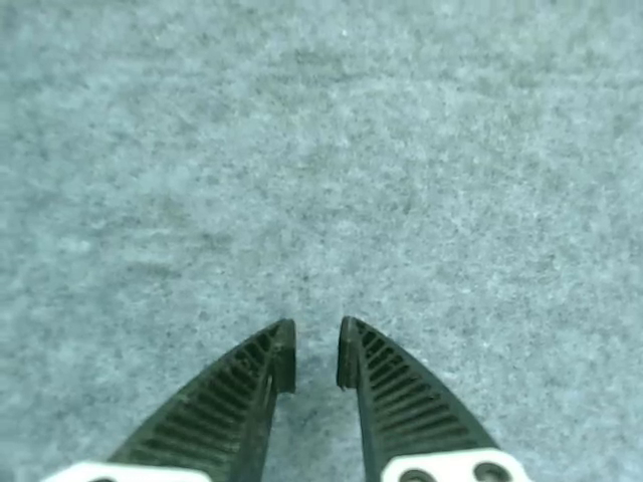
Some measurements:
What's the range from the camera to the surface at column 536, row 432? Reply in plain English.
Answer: Looks like 6.7 inches.
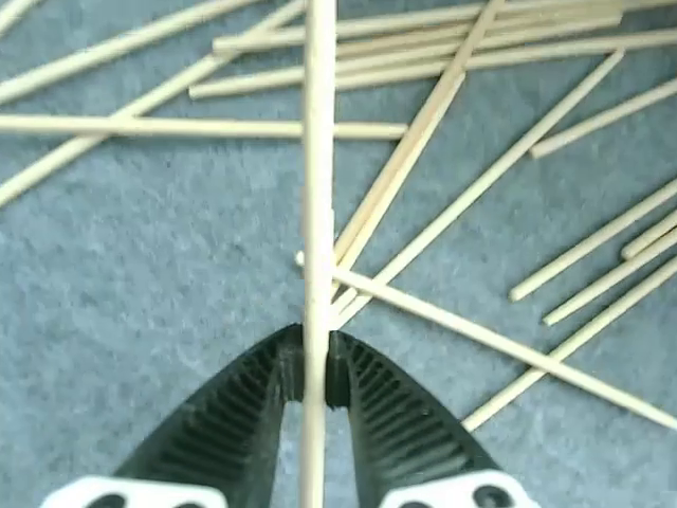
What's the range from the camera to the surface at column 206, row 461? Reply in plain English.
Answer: Looks like 3.3 inches.
